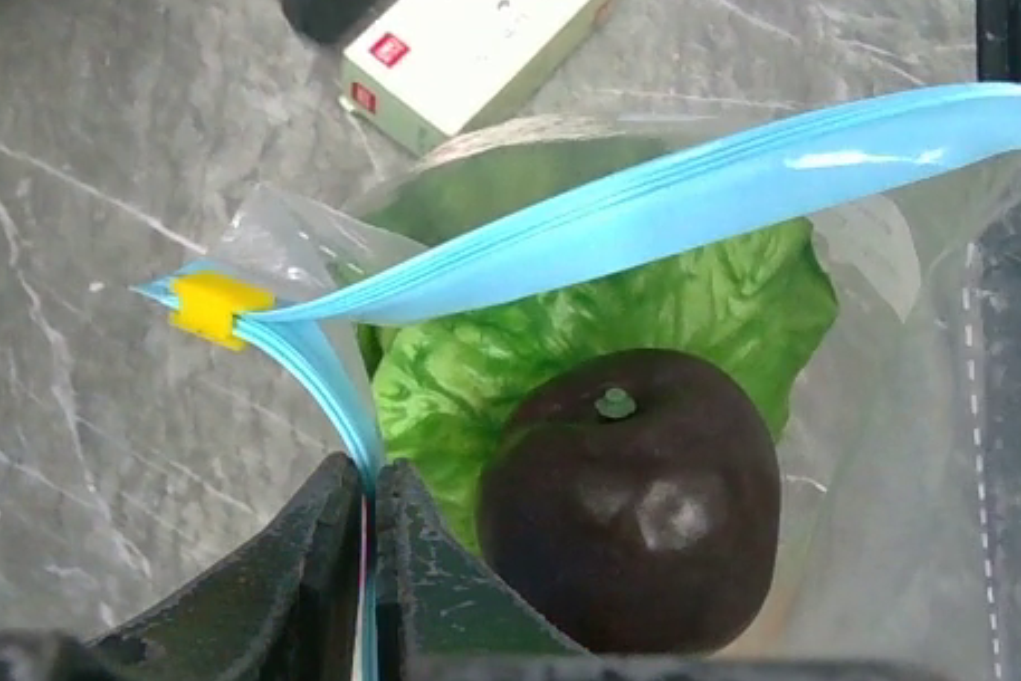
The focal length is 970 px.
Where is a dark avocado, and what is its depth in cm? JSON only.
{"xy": [631, 476], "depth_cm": 16.5}
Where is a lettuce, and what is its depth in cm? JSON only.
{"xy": [736, 304], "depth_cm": 19.5}
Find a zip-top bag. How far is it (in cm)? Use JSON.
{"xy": [552, 275], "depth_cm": 13.4}
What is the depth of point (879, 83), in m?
0.41
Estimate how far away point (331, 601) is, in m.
0.09
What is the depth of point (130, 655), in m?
0.07
